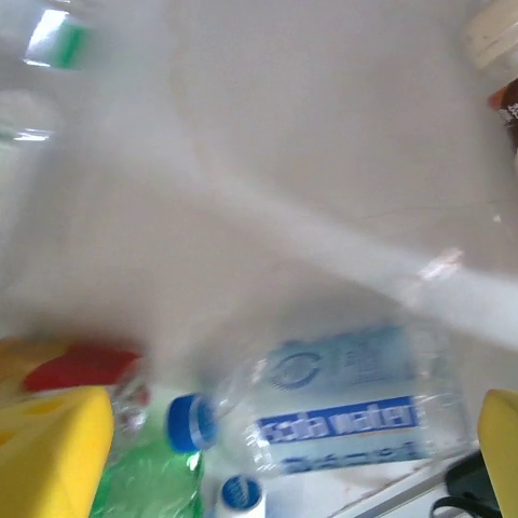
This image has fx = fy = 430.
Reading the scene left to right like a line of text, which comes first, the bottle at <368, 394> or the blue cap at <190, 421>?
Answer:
the blue cap
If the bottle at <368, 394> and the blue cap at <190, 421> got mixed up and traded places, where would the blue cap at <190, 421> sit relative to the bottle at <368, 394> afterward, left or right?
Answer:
right
